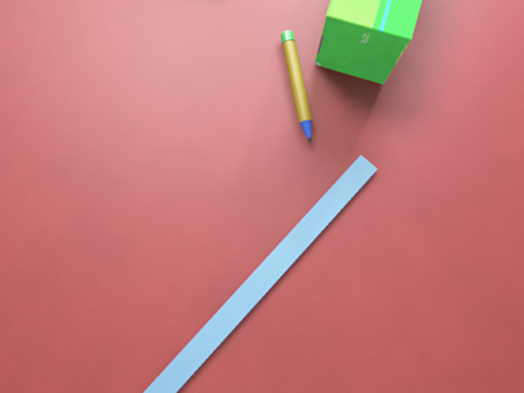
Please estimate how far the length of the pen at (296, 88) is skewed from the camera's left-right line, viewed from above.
80°

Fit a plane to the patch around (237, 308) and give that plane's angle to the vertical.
90°

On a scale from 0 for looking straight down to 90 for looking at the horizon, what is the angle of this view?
11°

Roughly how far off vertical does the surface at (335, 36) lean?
0°

